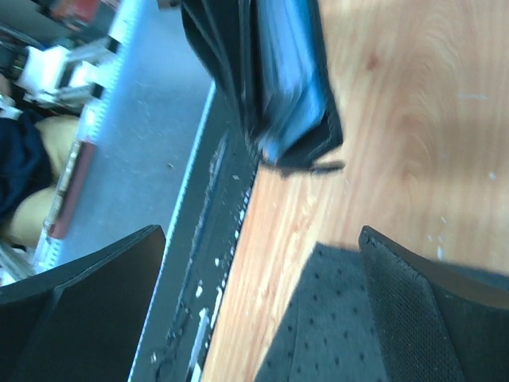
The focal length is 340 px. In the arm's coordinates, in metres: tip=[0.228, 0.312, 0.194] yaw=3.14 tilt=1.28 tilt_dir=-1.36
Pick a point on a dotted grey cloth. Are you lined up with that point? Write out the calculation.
Dotted grey cloth: pixel (324, 349)
Spot straight below the gripper: (388, 272)
Gap right in the picture ≈ -0.056 m
Gap up in the picture ≈ -0.062 m
Picture right, in the arm's axes = (cos(yaw), sin(yaw)) = (cos(3.14), sin(3.14)) = (-1.000, 0.002)
Picture up, in the arm's axes = (-sin(yaw), cos(yaw)) = (-0.002, -1.000)
Move = gap right · picture right + gap up · picture up = -0.056 · (-1.000, 0.002) + (-0.062) · (-0.002, -1.000) = (0.056, 0.062) m
Target = tip + move = (0.228, 0.312) + (0.056, 0.062) = (0.284, 0.374) m
Distance to move = √(0.056² + 0.062²) = 0.084 m
Lined up (within 0.02 m)? 0.084 ≥ 0.02, so no
